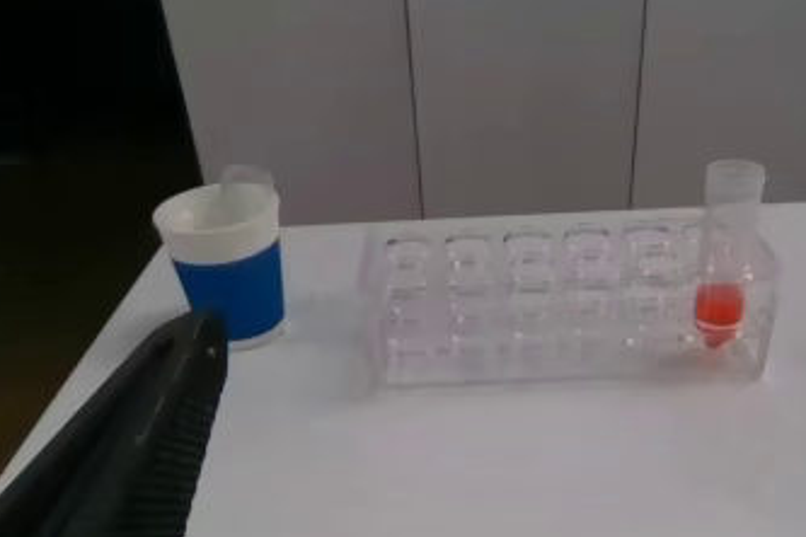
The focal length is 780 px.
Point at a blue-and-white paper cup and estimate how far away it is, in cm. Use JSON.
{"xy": [219, 235], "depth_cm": 46.6}
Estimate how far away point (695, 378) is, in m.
0.467
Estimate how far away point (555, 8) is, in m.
1.297
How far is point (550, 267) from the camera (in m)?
0.455
